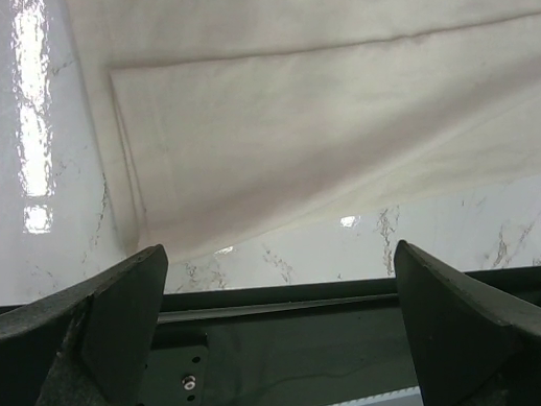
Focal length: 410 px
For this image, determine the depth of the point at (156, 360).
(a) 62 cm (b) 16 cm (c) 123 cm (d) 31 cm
(d)
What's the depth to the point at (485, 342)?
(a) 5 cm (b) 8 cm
(b)
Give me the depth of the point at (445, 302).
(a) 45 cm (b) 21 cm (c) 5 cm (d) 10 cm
(d)
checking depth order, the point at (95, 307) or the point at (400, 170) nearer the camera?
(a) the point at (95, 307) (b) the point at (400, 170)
(a)
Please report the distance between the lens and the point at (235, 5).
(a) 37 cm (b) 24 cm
(b)
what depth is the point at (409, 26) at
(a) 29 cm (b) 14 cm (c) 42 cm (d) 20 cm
(a)
